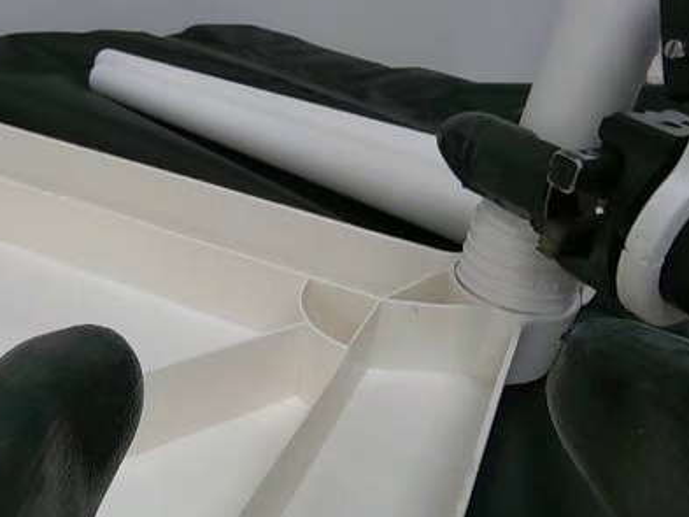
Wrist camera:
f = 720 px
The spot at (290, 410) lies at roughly 11.4in from the camera.
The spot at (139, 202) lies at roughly 14.6in from the camera.
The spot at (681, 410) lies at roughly 3.1in from the camera.
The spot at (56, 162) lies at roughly 14.9in from the camera.
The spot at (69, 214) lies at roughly 13.2in from the camera.
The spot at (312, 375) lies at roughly 11.4in from the camera.
